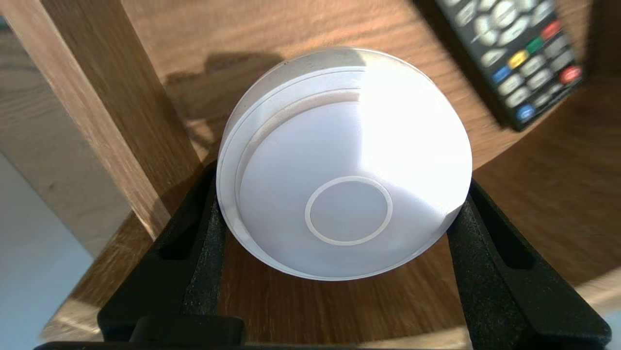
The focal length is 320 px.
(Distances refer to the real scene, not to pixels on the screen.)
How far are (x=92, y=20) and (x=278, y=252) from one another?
0.116 meters

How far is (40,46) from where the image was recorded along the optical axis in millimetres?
102

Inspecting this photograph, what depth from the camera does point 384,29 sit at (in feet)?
0.561

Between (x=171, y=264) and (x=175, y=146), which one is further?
(x=175, y=146)

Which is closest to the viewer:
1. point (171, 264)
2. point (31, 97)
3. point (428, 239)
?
point (171, 264)

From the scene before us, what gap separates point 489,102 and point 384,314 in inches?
5.74

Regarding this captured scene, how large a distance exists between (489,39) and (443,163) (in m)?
0.115

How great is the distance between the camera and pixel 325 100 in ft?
0.264

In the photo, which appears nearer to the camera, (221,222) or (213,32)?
(221,222)

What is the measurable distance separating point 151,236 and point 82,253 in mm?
838

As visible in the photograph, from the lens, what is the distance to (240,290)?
153mm

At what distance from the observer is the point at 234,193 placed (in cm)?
9.5

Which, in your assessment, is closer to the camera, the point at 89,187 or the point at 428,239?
the point at 428,239

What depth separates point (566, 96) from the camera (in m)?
0.203

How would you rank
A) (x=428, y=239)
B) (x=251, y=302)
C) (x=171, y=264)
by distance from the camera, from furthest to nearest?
(x=251, y=302) > (x=428, y=239) > (x=171, y=264)

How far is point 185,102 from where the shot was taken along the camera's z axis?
6.87 inches

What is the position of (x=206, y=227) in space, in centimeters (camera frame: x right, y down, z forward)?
(-2.9, 1.3, 8.7)

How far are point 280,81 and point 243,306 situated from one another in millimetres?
107

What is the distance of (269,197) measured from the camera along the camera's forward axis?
0.091 metres

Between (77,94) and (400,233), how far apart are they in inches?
4.71

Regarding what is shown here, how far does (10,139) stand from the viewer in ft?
1.896

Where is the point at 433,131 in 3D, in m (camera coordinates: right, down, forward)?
(0.033, -0.013, 0.085)

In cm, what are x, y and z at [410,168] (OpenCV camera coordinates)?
(2.8, -0.3, 8.7)
